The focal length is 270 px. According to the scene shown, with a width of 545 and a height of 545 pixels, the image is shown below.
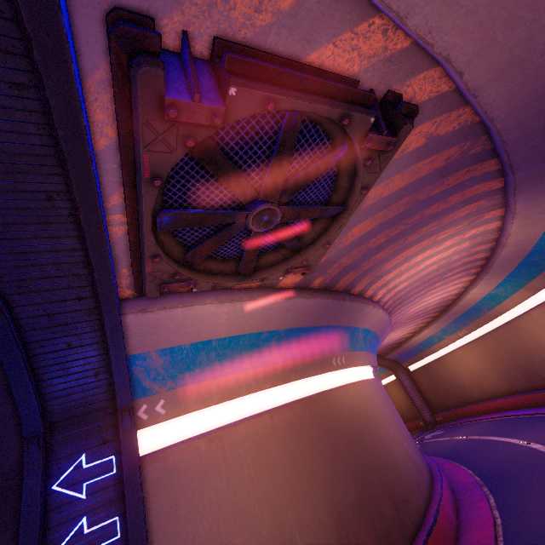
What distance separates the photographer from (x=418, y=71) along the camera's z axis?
5672 millimetres

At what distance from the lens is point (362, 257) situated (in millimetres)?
12703

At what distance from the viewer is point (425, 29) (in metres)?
4.36

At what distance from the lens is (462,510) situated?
14.6m

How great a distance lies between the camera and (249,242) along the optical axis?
7.21 meters

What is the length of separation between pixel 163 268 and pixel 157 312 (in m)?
2.24

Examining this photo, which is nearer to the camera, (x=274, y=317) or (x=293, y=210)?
(x=293, y=210)

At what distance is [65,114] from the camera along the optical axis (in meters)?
3.76

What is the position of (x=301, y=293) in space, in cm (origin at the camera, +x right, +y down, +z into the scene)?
(126, 89, 1164)

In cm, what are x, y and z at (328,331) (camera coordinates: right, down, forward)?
(290, 308, 1417)

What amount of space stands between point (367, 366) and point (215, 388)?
13.9 metres

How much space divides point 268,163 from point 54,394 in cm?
837

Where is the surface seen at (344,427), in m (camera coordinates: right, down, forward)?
(3.35, 7.19, 12.68)

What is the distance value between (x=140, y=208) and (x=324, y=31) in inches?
172

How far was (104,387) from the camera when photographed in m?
8.04

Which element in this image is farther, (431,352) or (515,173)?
(431,352)

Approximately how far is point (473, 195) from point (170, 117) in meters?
12.5

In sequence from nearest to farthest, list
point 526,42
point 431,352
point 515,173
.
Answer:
point 526,42
point 515,173
point 431,352

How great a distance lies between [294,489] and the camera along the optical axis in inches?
379

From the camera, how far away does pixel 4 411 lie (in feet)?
23.2

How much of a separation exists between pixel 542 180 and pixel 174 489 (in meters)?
16.4

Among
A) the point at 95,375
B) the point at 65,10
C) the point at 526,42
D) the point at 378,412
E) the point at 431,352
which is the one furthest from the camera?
the point at 431,352

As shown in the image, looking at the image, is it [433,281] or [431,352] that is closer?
[433,281]
